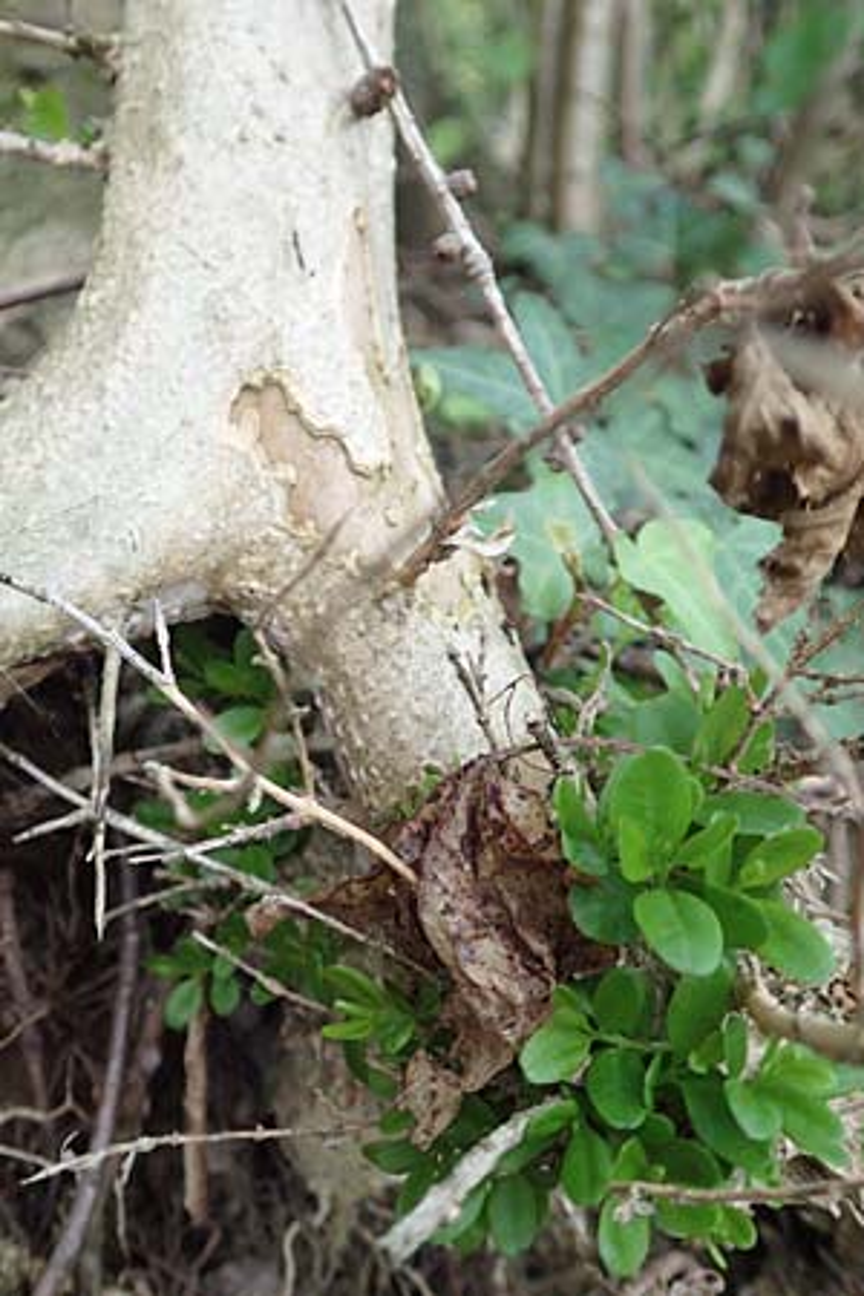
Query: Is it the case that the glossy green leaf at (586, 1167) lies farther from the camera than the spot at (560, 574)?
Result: no
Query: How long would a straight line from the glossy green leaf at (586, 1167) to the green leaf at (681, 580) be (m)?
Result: 0.147 m
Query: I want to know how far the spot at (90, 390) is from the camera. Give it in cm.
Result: 52.0 cm
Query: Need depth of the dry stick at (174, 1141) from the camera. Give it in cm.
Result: 49.6 cm
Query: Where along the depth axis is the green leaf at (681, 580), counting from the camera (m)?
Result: 0.525 m
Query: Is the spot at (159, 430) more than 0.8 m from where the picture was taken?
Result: no
